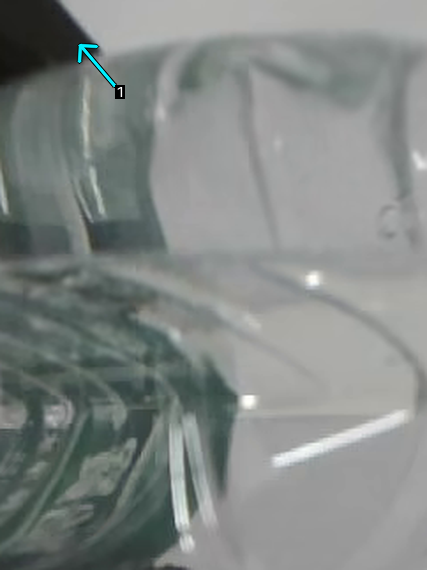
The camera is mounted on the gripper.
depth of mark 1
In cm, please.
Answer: 10.0 centimeters.
